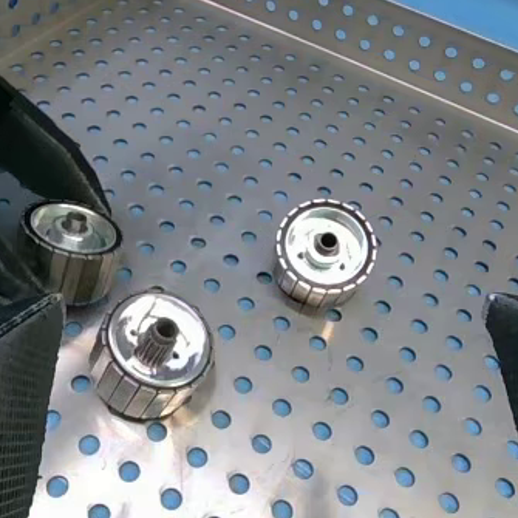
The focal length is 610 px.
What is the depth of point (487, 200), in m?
0.285
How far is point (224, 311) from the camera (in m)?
0.226
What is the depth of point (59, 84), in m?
0.297
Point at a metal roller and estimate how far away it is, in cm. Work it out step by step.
Pixel: (67, 240)
Opposite edges: (19, 243), (116, 263)
Span in the image = √((116 − 19)² + (263 − 243)²) = 99 px
True span ≈ 3.2 cm
Depth = focal length × true span / span in the image = 610 × 3.2 / 99 = 19.7 cm
